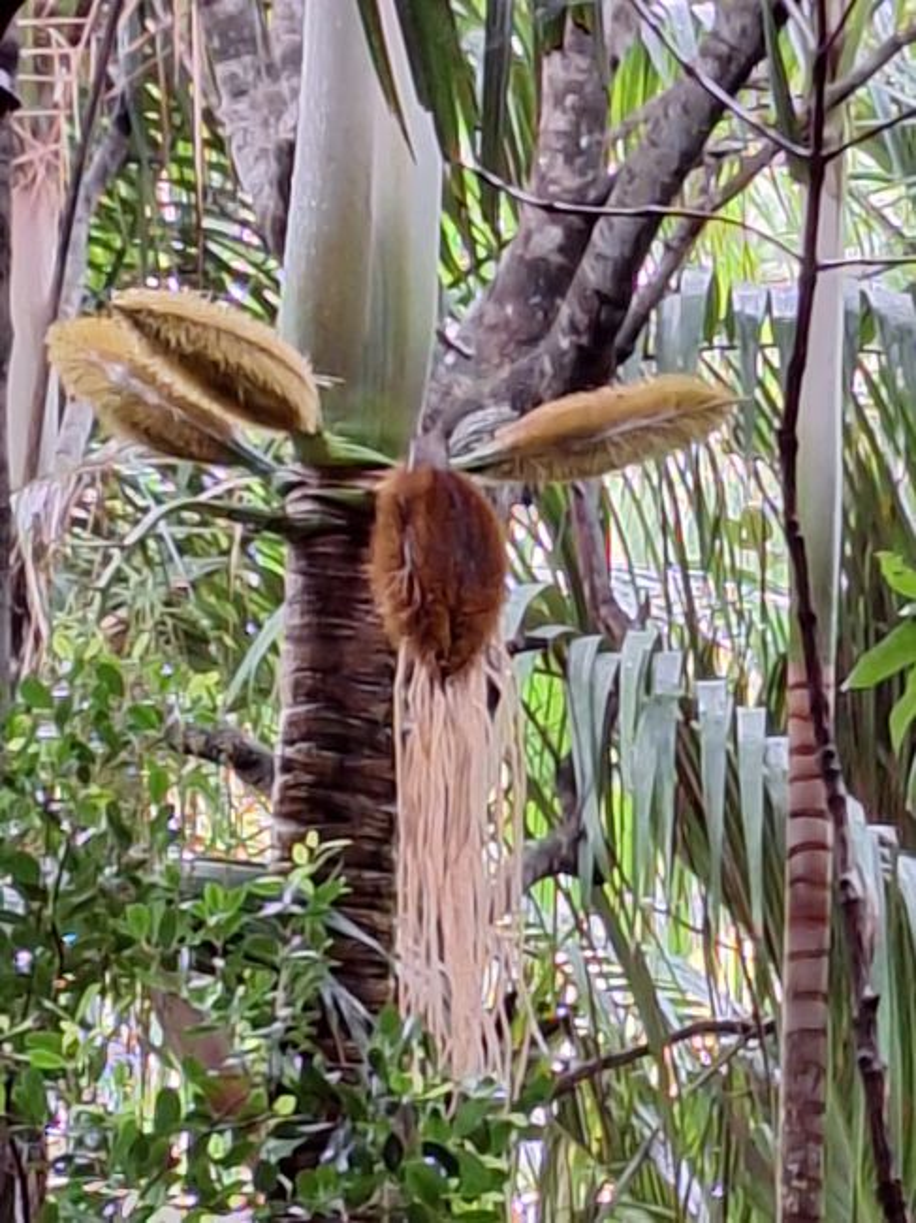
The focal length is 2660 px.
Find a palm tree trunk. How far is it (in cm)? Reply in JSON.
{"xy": [341, 736], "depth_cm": 319.6}
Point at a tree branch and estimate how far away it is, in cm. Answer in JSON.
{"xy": [668, 1043], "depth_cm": 391.0}
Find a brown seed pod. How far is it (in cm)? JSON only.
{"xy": [602, 431], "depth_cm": 313.6}
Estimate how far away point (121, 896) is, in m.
2.944
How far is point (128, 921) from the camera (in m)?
2.872
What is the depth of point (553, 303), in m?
3.641
